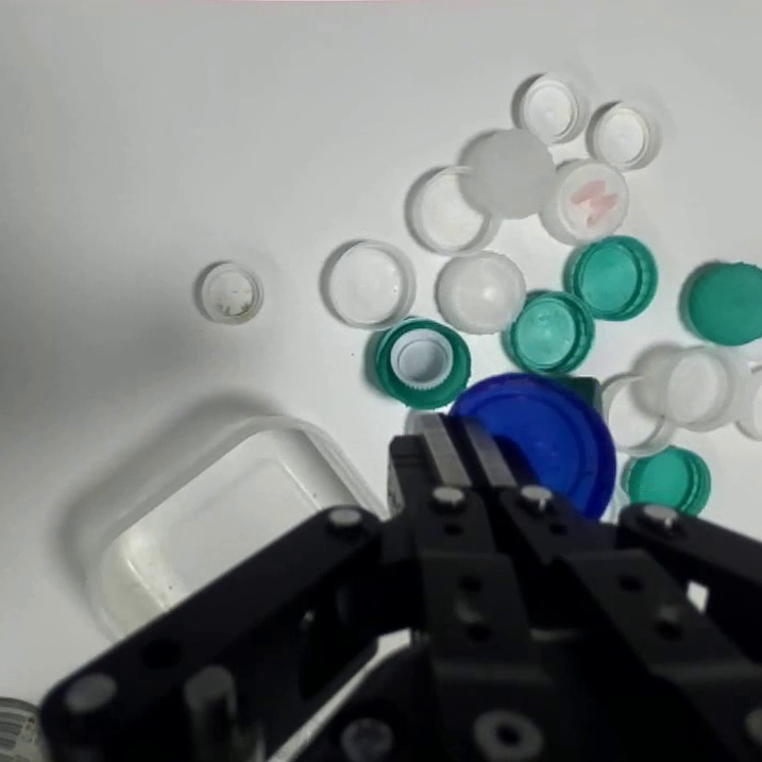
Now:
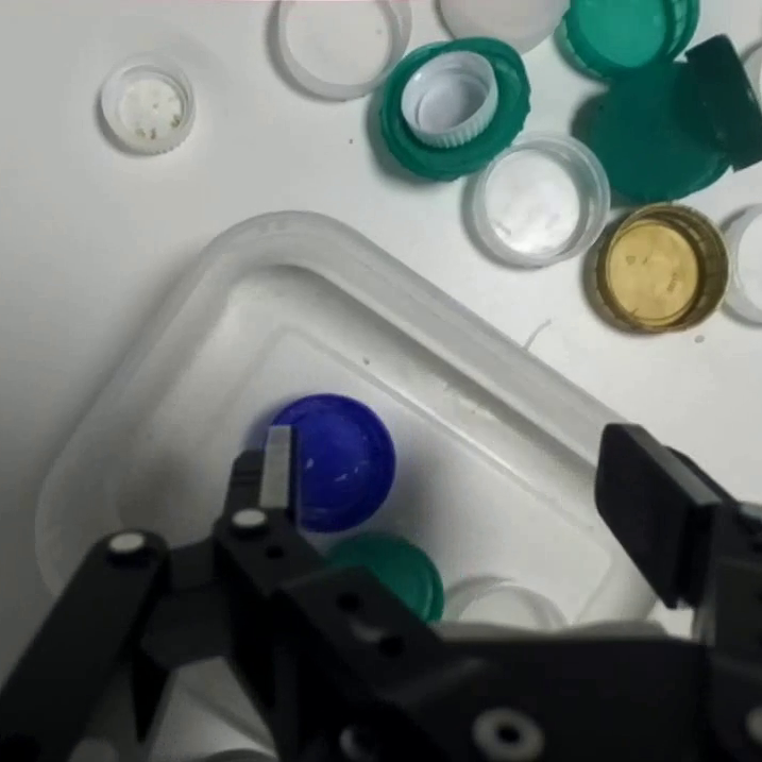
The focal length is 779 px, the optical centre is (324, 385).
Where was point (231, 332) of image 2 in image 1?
[234, 452]
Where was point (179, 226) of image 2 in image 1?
[224, 375]
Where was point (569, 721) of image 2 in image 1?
on the gripper
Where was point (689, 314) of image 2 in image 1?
hidden
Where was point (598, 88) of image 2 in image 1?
[517, 372]
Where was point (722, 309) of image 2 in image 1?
hidden
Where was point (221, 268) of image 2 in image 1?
[243, 413]
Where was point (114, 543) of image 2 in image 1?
on the gripper
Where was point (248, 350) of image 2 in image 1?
[241, 467]
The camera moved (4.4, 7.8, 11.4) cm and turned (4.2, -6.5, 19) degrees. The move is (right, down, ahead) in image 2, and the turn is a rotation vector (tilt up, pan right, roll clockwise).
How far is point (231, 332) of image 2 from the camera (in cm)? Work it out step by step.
In image 1: (234, 452)
Lens distortion: small
With the camera's turn undone = (234, 452) rotated by (-4.2, 6.5, -19) degrees = (357, 520)
Shift in y = 520 - 332 = 188 px
Pixels from centre = 520 - 385 = 135 px
Depth = (focal length * move down - pixels from centre * move ahead) / shift = (779 * 7.8 - 135 * 11.4) / 188 = (6076.2 - 1539) / 188 = 4537.2 / 188 = 24.1 cm
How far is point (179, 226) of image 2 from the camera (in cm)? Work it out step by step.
In image 1: (224, 375)
Lens distortion: small
With the camera's turn undone = (224, 375) rotated by (-4.2, 6.5, -19) degrees = (323, 450)
Shift in y = 450 - 226 = 224 px
Pixels from centre = 450 - 385 = 65 px
Depth = (focal length * move down - pixels from centre * move ahead) / shift = (779 * 7.8 - 65 * 11.4) / 224 = (6076.2 - 741) / 224 = 5335.2 / 224 = 23.8 cm
